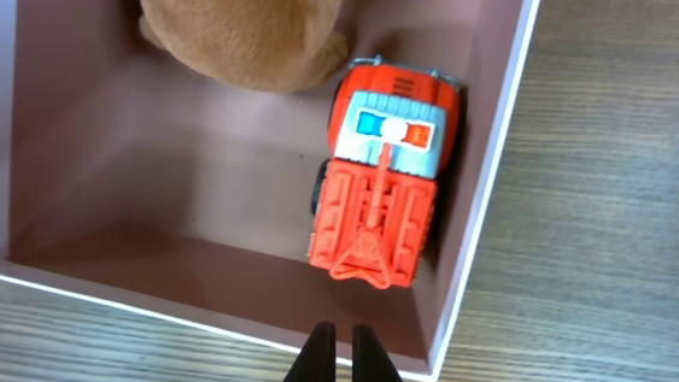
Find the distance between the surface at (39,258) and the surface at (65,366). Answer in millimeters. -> 134 millimeters or so.
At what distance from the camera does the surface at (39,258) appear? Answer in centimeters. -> Around 18.3 centimeters.
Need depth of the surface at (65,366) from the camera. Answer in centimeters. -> Close to 26.8 centimeters.
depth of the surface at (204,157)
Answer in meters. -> The camera is 0.236 meters from the surface at (204,157).
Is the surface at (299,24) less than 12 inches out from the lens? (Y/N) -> Y
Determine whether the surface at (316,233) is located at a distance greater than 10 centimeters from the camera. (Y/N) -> Y
